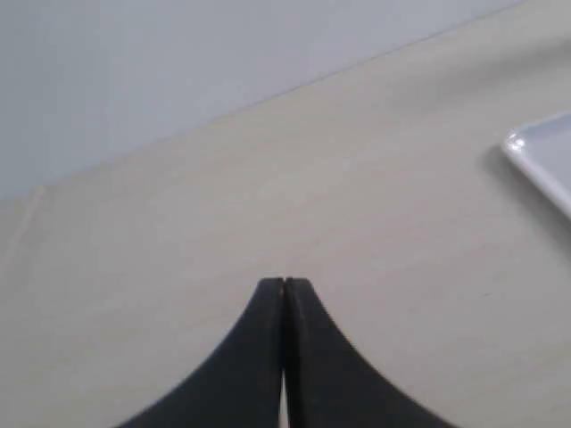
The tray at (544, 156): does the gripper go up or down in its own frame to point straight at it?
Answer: down
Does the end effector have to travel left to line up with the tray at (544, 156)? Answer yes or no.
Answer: no
